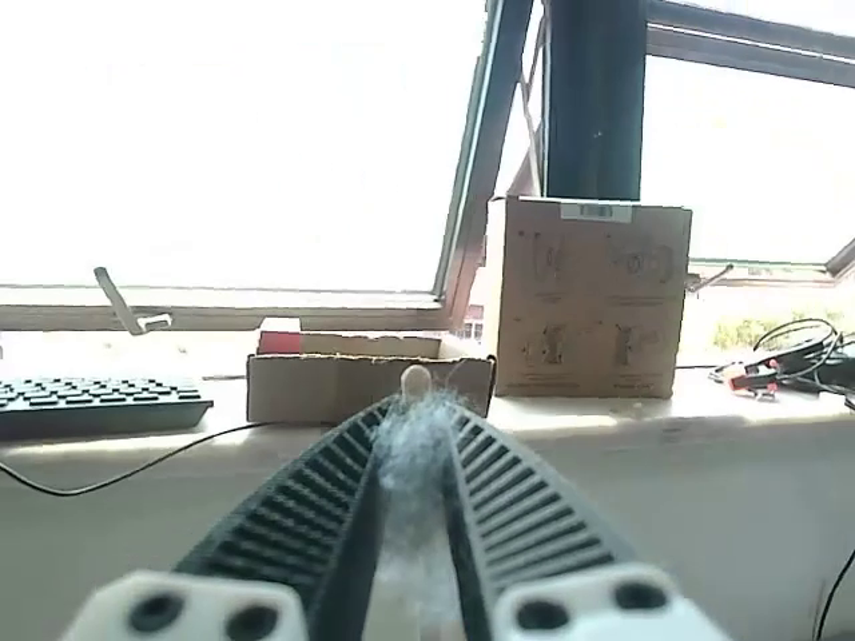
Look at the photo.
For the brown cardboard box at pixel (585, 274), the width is 187 mm.
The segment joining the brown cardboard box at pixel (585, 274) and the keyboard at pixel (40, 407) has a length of 443 mm.
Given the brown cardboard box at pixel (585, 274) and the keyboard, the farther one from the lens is the brown cardboard box.
